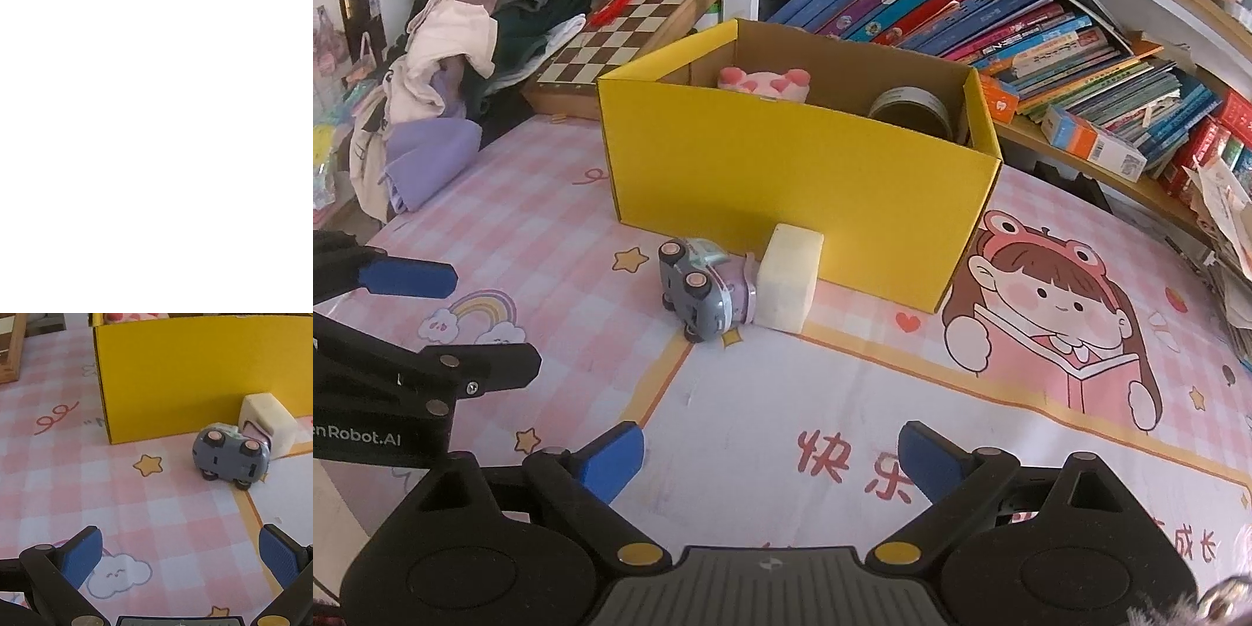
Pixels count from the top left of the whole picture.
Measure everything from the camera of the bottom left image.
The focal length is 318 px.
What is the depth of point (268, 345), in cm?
25.6
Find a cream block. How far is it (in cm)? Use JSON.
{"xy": [267, 418], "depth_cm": 26.3}
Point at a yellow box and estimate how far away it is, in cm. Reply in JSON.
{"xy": [218, 372], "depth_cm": 26.4}
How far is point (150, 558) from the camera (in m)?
0.214
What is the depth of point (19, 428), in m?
0.309
